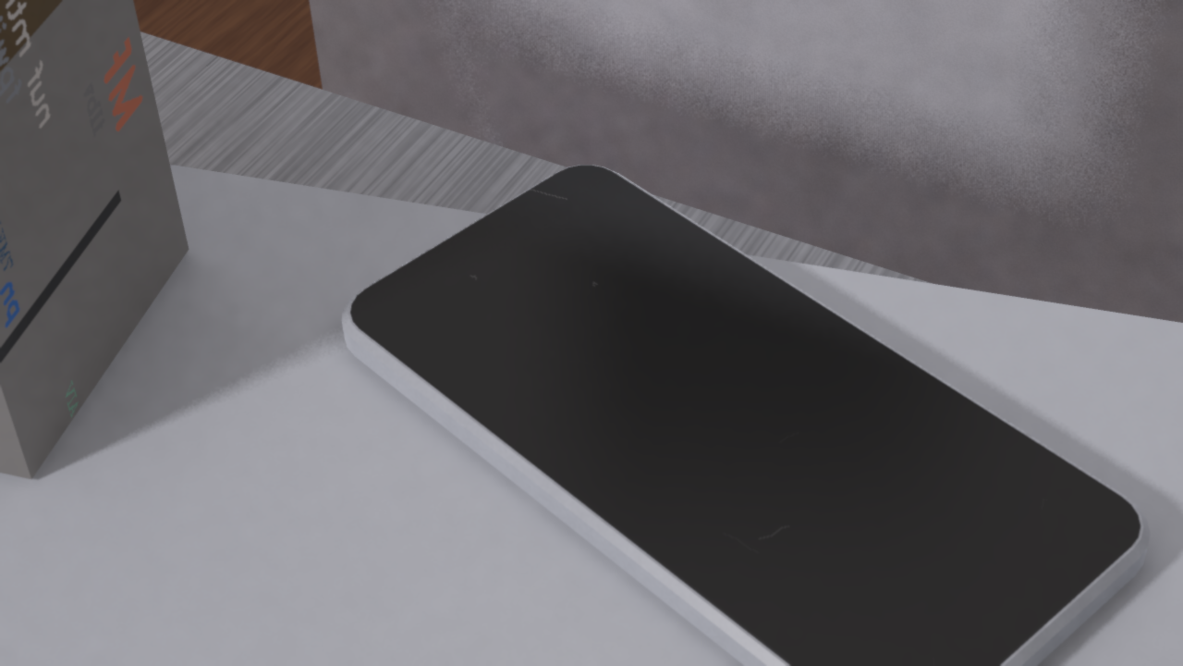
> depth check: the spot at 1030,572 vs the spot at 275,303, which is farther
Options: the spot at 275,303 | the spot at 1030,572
the spot at 275,303
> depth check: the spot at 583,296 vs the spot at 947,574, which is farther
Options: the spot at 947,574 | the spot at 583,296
the spot at 583,296
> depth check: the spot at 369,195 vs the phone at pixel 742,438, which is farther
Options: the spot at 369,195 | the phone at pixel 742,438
the spot at 369,195
